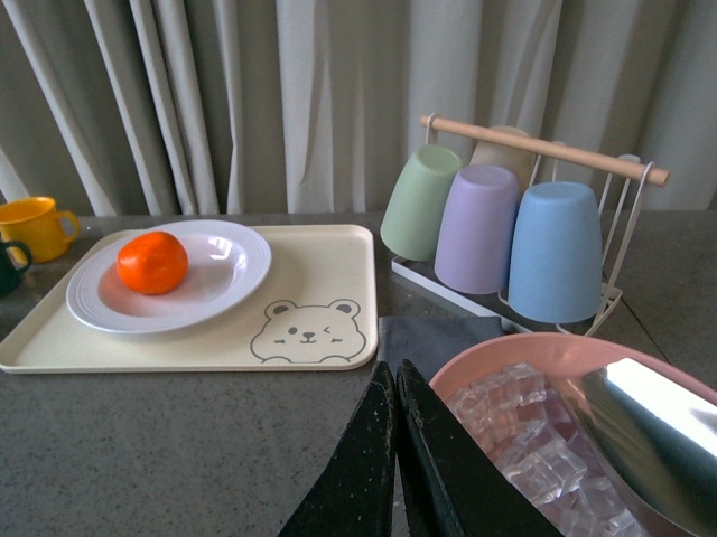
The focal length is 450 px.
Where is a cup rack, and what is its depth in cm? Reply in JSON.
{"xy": [625, 167], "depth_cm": 36.8}
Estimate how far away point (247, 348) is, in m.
0.44
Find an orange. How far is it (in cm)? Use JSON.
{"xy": [152, 262], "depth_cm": 48.6}
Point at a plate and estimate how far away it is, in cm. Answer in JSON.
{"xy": [230, 256], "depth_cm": 56.6}
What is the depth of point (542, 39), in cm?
52.6
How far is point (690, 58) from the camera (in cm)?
57.8
